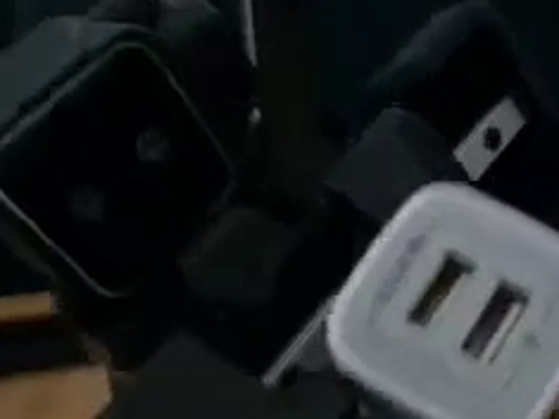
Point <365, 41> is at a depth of 87.8 cm.
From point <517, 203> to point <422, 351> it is 13.2 cm.
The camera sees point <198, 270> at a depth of 19.4 cm.
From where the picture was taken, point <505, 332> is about 9.6 cm away.
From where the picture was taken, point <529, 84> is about 20.6 cm away.
